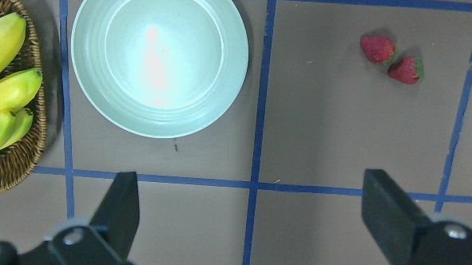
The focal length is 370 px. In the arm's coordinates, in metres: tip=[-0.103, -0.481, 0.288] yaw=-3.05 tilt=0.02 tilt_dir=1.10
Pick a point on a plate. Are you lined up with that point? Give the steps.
Plate: at (160, 45)
Going straight down, the gripper lands at: (240, 69)
Error right in the image ~ -0.092 m
Error up in the image ~ 0.028 m
Image right, in the arm's axes = (cos(yaw), sin(yaw)) = (cos(-3.05), sin(-3.05)) = (-0.996, -0.091)
Image up, in the arm's axes = (-sin(yaw), cos(yaw)) = (0.091, -0.996)
Move = error right * image right + error up * image up = -0.092 * (-0.996, -0.091) + 0.028 * (0.091, -0.996) = (0.094, -0.020) m
New position = tip + move = (-0.103, -0.481) + (0.094, -0.020) = (-0.009, -0.501) m
Distance to move = sqrt(0.094**2 + (-0.020)**2) = 0.096 m
Lined up (within 0.02 m)? 0.096 >= 0.02, so no
